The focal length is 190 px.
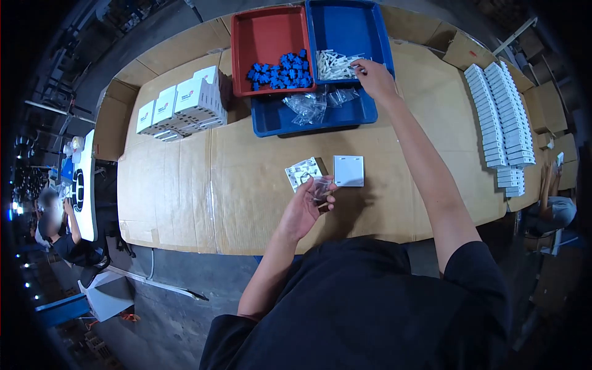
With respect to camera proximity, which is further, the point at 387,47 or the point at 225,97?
the point at 225,97

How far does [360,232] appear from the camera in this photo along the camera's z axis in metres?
0.510

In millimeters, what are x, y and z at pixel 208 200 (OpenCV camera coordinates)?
(-289, 32, 546)

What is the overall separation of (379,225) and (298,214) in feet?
0.822

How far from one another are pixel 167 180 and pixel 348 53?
733 millimetres

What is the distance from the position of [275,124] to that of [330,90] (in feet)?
0.663

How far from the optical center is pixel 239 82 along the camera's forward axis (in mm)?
473

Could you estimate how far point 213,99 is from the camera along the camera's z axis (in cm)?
44.5

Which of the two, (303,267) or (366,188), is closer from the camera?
(303,267)

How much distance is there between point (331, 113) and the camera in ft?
1.717

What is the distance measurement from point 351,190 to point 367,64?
340mm

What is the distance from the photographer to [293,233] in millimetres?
414

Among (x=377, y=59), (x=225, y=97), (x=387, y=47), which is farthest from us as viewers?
(x=225, y=97)

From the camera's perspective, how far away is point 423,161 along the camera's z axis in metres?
0.342

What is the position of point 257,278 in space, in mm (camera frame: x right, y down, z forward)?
(-103, 207, 405)

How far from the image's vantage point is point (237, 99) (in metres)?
0.545

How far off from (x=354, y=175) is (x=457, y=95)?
574 mm

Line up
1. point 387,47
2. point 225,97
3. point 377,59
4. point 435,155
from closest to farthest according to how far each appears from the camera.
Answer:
point 435,155, point 387,47, point 377,59, point 225,97

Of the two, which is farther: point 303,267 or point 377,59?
point 377,59

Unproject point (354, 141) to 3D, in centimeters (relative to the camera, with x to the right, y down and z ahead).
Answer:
(15.7, -14.1, 53.1)

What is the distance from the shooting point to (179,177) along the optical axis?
0.554 meters

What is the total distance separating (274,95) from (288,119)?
9.4cm

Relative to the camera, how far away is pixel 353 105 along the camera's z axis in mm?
523
